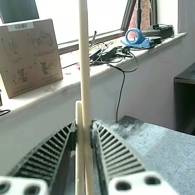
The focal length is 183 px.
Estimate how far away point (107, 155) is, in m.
0.097
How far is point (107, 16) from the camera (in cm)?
121.3
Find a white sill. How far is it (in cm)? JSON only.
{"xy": [32, 101], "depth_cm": 47.3}
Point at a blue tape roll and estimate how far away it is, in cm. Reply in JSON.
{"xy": [136, 37], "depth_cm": 88.0}
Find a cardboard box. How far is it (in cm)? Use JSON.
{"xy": [24, 55], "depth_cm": 50.2}
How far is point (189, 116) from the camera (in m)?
1.565
